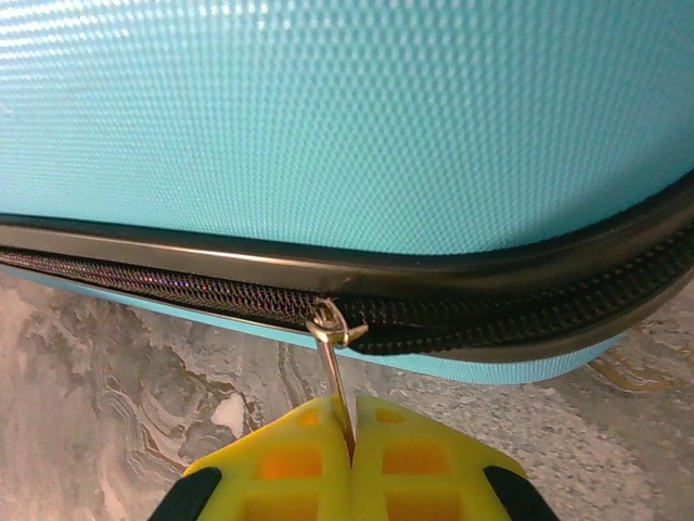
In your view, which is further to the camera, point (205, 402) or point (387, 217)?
point (205, 402)

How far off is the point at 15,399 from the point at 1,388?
2.4 centimetres

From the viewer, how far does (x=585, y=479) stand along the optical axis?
138 mm

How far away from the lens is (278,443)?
7.2 cm

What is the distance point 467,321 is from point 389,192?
1.17 inches

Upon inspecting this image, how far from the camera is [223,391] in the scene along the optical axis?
21.5 centimetres

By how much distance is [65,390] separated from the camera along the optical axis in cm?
26.9

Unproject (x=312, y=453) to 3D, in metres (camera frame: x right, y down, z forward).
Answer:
(-0.006, 0.032, 0.070)

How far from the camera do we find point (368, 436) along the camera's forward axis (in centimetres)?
7.2

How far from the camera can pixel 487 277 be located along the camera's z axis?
0.071 m

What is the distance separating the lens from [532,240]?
6.9 cm

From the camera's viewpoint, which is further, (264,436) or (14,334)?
(14,334)

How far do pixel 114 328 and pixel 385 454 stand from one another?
0.261 meters

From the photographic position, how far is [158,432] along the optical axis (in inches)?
8.73

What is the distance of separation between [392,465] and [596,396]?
0.361ft

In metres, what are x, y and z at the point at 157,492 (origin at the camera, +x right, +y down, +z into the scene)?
(-0.094, 0.113, 0.206)

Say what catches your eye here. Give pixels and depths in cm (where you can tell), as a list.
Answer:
- black zipper (164, 277)
- turquoise shell (347, 109): 5.3 cm

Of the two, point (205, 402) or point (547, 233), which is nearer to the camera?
point (547, 233)
